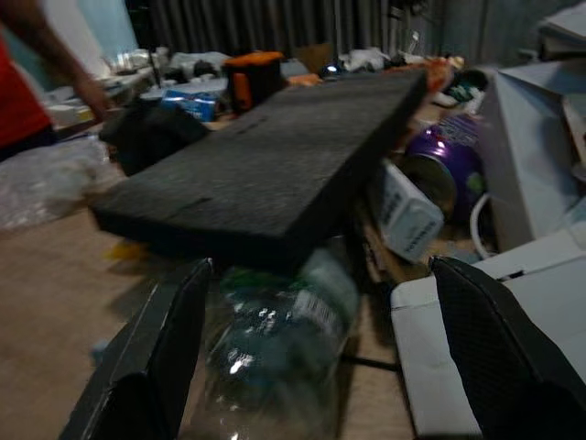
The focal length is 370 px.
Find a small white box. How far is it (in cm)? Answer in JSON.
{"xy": [409, 220], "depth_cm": 19.2}
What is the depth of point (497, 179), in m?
0.22
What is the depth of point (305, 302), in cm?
14.3
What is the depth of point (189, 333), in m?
0.08
